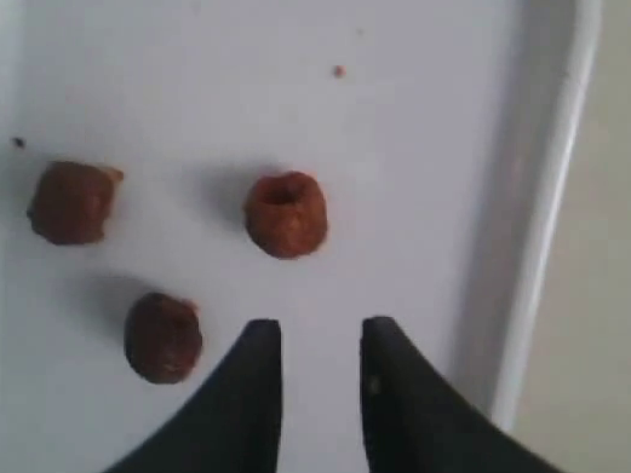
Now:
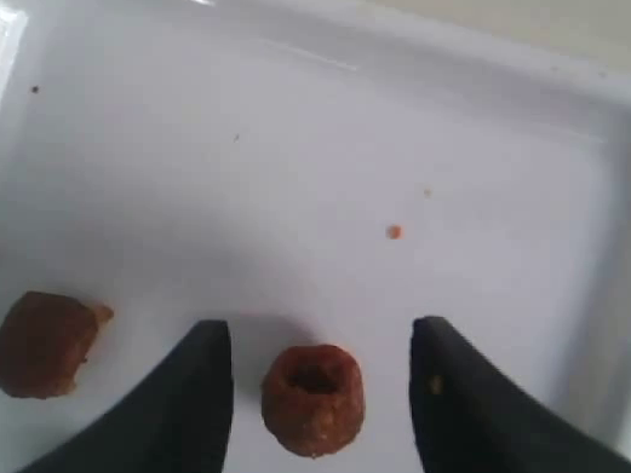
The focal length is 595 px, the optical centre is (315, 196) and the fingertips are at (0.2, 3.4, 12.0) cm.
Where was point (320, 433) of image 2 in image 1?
[290, 235]
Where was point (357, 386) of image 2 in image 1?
[318, 198]
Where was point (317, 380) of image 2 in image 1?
[286, 198]
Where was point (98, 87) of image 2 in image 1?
out of view
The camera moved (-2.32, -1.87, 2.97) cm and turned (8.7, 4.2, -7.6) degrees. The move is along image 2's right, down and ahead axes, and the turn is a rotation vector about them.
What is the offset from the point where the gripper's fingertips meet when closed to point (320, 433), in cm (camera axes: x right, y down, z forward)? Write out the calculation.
Match in image 1: (290, 235)
Lens distortion: small
Without the rotation = (290, 235) rotated by (-8.7, -4.2, 7.6) degrees = (234, 321)
Shift in y = 321 - 433 = -112 px
Pixels from centre = 321 - 196 = 125 px
Depth = (focal length * move down - pixels from centre * move ahead) / shift = (595 * (-1.87) - 125 * 2.97) / (-112) = (-1112.65 - 371.25) / (-112) = -1483.9 / (-112) = 13.2 cm
Right of the camera = (x - centre x) * depth / focal length = (320 - 315) * 13.2 / 595 = 0.1 cm
Down from the camera = (y - centre y) * depth / focal length = (433 - 196) * 13.2 / 595 = 5.3 cm
From the fingertips = (right, down, depth) - fingertips = (0.1, 5.3, 13.2) - (0.2, 3.4, 12.0) = (-0.1, 1.9, 1.2) cm
Is that point where the fingertips would close? no
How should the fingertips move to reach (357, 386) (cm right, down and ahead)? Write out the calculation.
Match in image 1: (318, 198)
Lens distortion: small
Without the rotation = (318, 198) rotated by (-8.7, -4.2, 7.6) degrees = (268, 286)
Shift in y = 286 - 386 = -100 px
Pixels from centre = 286 - 196 = 90 px
Depth = (focal length * move down - pixels from centre * move ahead) / shift = (595 * (-1.87) - 90 * 2.97) / (-100) = (-1112.65 - 267.3) / (-100) = -1379.95 / (-100) = 13.8 cm
Right of the camera = (x - centre x) * depth / focal length = (357 - 315) * 13.8 / 595 = 1.0 cm
Down from the camera = (y - centre y) * depth / focal length = (386 - 196) * 13.8 / 595 = 4.4 cm
From the fingertips = (right, down, depth) - fingertips = (1.0, 4.4, 13.8) - (0.2, 3.4, 12.0) = (0.8, 1.0, 1.8) cm
Is that point where the fingertips would close? maybe
